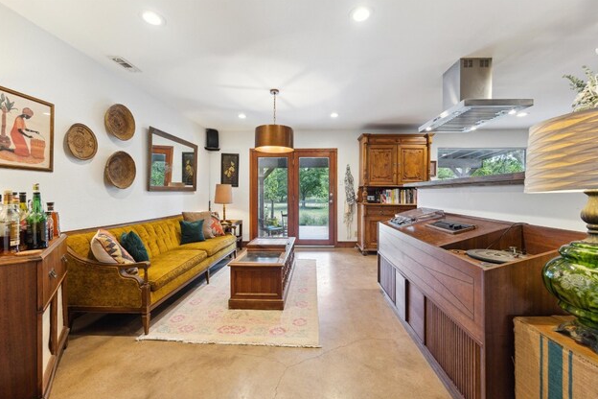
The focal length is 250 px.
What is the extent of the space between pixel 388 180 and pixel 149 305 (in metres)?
4.43

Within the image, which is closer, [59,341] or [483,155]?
[59,341]

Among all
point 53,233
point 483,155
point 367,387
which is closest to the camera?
point 367,387

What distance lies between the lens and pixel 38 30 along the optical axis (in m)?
2.15

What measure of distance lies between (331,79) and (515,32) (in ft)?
5.79

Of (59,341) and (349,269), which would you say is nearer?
(59,341)

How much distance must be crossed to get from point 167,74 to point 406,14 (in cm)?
262

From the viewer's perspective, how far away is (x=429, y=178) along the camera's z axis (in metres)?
5.21

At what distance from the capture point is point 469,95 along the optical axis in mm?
2716

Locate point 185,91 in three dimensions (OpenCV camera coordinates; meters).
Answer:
(-1.57, -1.50, 3.50)

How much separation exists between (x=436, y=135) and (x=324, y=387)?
5.68 m

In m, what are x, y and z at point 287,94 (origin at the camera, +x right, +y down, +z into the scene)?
(-0.17, -1.49, 3.58)

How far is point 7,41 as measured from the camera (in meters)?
1.93

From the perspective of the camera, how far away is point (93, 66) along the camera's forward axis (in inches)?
106

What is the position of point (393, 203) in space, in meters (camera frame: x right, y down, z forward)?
(1.89, 0.09, 5.01)

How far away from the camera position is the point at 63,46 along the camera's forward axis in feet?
7.79

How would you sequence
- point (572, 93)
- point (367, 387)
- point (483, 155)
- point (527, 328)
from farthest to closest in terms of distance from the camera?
1. point (483, 155)
2. point (572, 93)
3. point (367, 387)
4. point (527, 328)

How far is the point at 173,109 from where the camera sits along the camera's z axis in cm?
423

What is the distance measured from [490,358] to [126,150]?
394 cm

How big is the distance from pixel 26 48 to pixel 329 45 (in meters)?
2.54

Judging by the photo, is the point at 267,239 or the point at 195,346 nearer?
the point at 195,346

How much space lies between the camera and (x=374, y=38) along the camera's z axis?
229cm

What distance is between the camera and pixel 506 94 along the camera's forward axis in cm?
363
